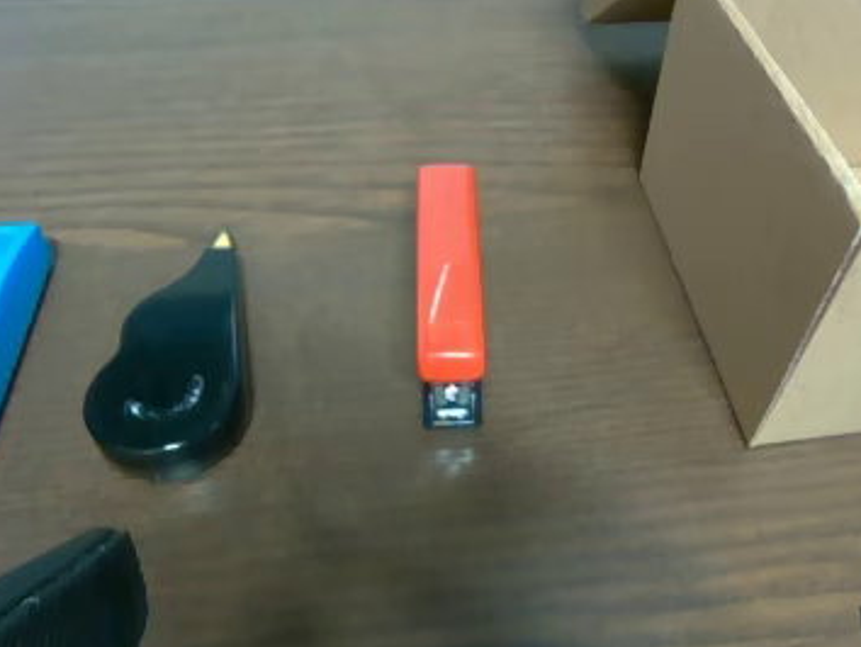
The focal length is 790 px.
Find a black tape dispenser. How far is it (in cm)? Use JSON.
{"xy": [166, 402], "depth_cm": 23.2}
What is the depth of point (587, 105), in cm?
37.3
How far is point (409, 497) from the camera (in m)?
0.24
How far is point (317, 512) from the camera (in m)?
0.23
